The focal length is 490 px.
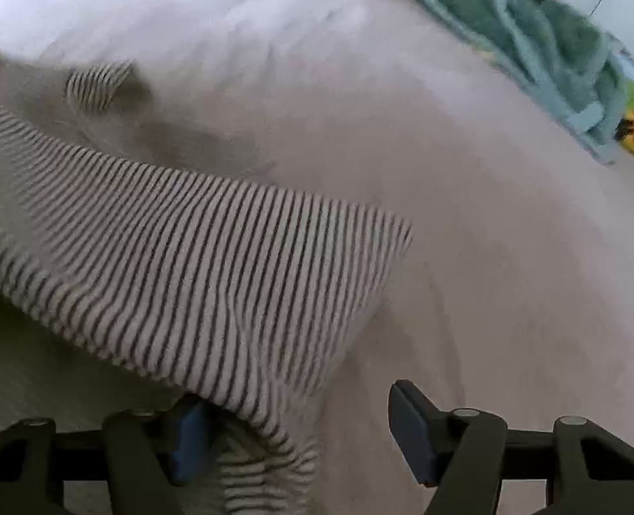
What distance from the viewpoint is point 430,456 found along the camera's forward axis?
0.286ft

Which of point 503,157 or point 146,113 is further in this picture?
point 503,157

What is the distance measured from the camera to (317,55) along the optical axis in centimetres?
36.6

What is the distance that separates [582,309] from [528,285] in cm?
4.7

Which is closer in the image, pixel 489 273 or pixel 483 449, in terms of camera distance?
pixel 483 449

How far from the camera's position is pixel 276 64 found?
0.328 meters

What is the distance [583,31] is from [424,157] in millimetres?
714

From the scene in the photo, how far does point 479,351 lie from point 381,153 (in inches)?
5.58

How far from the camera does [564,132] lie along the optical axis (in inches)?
20.71

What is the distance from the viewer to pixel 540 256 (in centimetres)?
29.2

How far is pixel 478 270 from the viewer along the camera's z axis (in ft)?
0.840

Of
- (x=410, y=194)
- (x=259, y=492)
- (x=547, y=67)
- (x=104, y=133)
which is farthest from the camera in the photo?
(x=547, y=67)

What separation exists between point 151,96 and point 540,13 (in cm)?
78.4

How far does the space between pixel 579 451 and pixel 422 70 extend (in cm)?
43.3

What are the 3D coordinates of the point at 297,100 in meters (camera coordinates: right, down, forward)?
(-0.012, -0.101, 0.303)

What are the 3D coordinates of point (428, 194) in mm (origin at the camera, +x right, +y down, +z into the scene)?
(67, -38, 288)

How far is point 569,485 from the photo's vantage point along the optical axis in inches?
2.31

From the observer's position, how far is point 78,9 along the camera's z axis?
0.949 ft

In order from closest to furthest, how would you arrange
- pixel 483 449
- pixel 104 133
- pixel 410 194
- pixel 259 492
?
pixel 483 449 < pixel 259 492 < pixel 104 133 < pixel 410 194

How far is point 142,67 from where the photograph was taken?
266mm

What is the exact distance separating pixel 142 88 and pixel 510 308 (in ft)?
0.768

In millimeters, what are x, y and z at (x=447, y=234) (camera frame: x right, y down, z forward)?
(74, -13, 268)
